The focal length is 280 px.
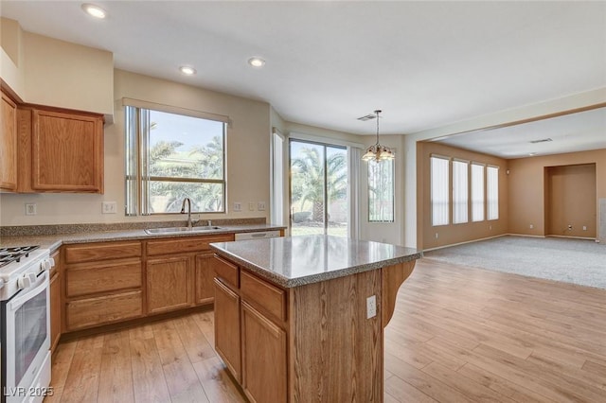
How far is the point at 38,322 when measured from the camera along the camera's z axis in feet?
5.72

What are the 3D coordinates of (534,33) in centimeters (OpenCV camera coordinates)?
(206, -150, 248)

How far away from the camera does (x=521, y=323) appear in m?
2.80

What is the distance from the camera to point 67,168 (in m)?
2.64

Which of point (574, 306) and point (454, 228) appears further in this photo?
point (454, 228)

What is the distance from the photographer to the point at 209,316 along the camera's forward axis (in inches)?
120

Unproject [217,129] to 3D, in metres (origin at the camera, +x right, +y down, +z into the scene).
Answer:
(-1.17, -0.99, 3.81)

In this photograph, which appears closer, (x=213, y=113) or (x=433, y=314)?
(x=433, y=314)

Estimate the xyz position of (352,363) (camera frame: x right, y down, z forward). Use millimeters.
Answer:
(266, 870, 1494)

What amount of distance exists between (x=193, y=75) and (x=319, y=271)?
301cm

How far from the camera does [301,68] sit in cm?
316

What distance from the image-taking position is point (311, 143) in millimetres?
5648

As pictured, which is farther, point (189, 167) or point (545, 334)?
point (189, 167)

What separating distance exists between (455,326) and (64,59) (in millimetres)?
4536

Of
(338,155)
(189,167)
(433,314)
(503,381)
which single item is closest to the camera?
(503,381)

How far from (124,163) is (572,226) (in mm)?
12029

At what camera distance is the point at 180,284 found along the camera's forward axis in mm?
2939

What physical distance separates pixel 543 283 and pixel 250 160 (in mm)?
4650

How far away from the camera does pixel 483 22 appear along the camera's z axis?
91.4 inches

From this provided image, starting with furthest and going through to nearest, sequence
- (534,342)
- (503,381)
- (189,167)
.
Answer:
(189,167) > (534,342) > (503,381)

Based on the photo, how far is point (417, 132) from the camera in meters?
6.11

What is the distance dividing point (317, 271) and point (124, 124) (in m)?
2.99

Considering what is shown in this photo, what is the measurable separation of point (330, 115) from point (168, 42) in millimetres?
2894
